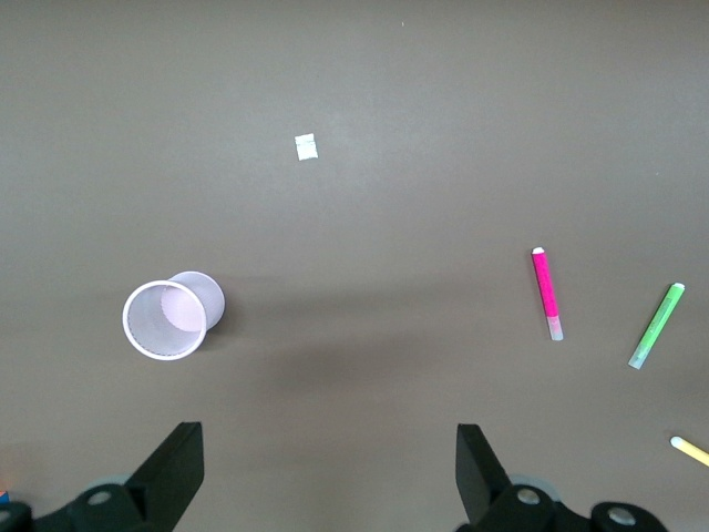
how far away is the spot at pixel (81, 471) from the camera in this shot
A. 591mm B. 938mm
A
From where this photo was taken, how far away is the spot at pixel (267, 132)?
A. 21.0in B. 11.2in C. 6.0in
A
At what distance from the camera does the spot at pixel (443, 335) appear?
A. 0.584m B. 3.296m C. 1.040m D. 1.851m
A
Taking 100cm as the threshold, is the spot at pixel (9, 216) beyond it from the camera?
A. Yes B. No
B
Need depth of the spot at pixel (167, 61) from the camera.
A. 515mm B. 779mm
A
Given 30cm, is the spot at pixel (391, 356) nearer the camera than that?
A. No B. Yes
A
